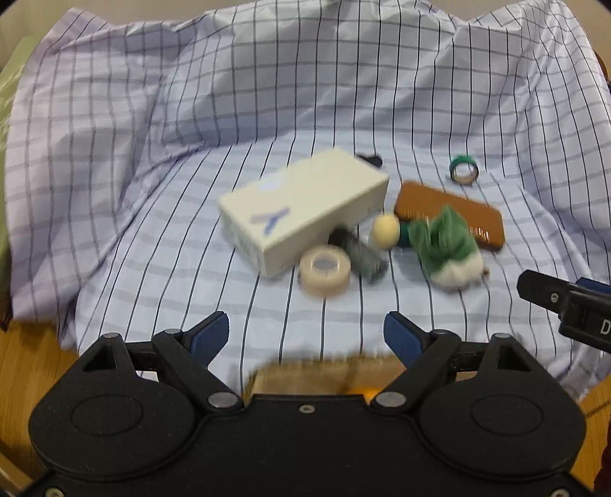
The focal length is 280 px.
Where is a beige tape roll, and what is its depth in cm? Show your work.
Position in the image: (325, 264)
Edges: (325, 245), (325, 297)
Apparent size = 297 - 245 = 52 px
Real size: about 5.4 cm
Depth = focal length * real size / apparent size = 280 * 5.4 / 52 = 29.1 cm
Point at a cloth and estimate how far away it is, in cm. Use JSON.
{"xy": [136, 123], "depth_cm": 33.3}
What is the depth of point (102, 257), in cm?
29.2
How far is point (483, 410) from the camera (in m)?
0.05
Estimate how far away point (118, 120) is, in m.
0.31
